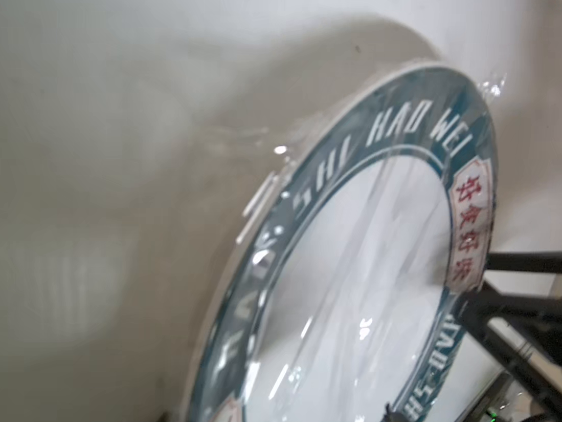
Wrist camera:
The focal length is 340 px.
<question>Guess how far point (311,412) is from the lens. Answer in mm.</question>
<answer>130 mm</answer>
<question>What is the Euclidean distance between point (95,0) and point (263,335)? Answer in mm.</question>
<answer>85 mm</answer>
<question>Point (556,84) is how far from the camera? Answer in mm.</question>
<answer>251 mm</answer>
<question>Could you estimate how far point (207,213) is from the camera? Answer in mm.</question>
<answer>83 mm</answer>
<question>Who is nearer to the camera, point (95,0) or point (289,365)?</question>
<answer>Point (95,0)</answer>
<question>Find the distance between point (51,241) and the camera. Answer in mm.</question>
<answer>64 mm</answer>
<question>Estimate depth: point (263,335). Answer in mm.</question>
<answer>103 mm</answer>
